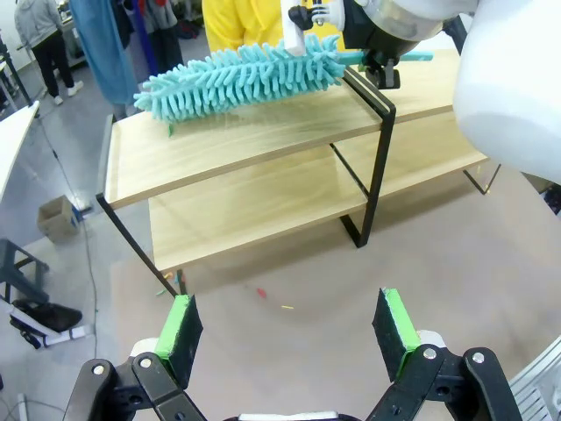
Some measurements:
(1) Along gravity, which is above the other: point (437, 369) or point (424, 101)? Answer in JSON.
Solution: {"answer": "point (437, 369)"}
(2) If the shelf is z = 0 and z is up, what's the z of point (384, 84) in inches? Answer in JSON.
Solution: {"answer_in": 3.4}
